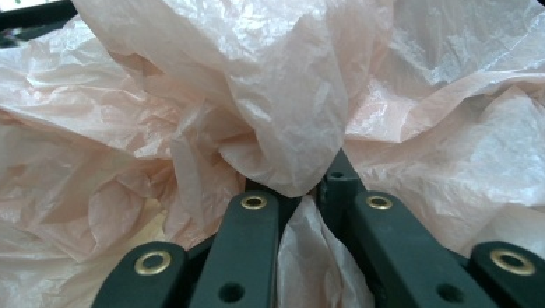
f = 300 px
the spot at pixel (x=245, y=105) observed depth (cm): 7.4
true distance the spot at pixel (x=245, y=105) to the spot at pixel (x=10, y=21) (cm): 199.0
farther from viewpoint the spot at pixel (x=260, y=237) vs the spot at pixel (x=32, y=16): spot at pixel (x=32, y=16)
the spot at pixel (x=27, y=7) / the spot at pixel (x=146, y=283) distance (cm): 203.2
